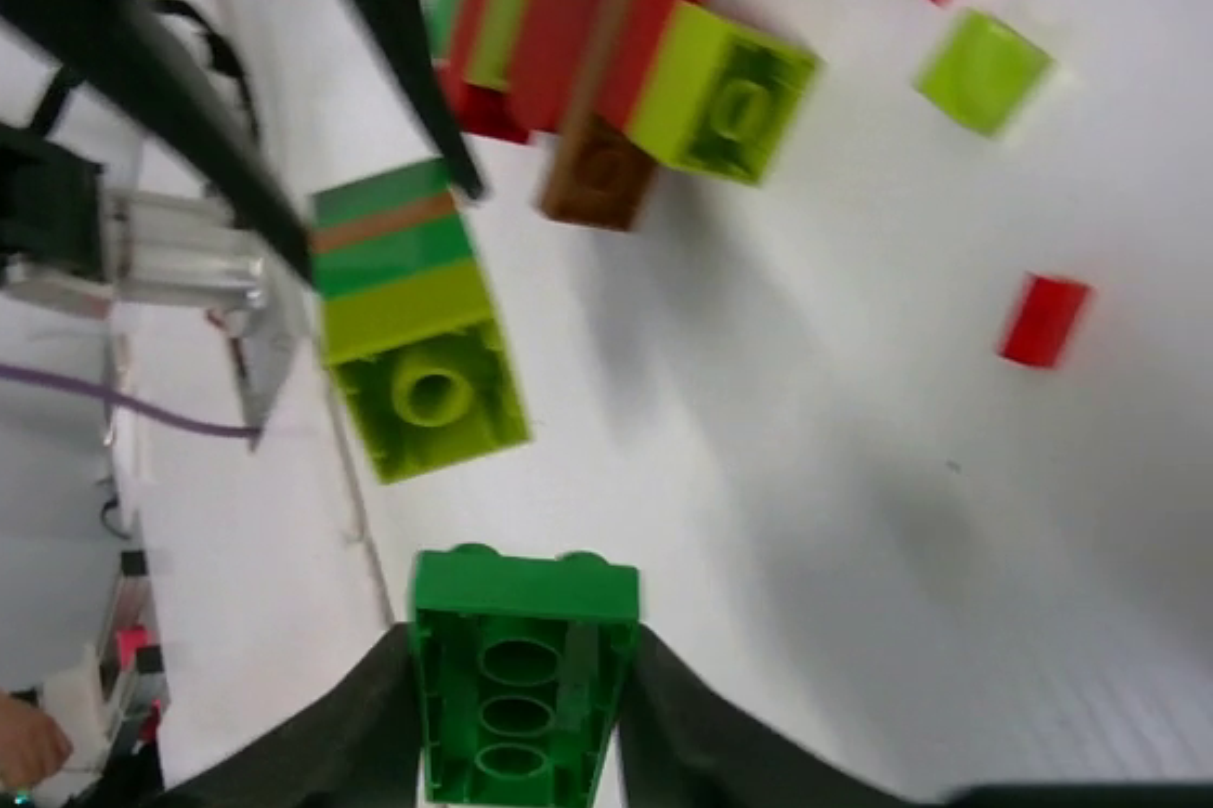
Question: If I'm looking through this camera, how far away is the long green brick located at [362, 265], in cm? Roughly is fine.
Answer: ~16 centimetres.

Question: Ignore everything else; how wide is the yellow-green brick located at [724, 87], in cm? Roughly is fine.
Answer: ~4 centimetres.

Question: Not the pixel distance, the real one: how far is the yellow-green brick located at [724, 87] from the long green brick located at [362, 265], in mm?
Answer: ~96 millimetres.

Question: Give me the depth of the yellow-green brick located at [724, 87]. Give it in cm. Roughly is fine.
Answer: ~19 centimetres.

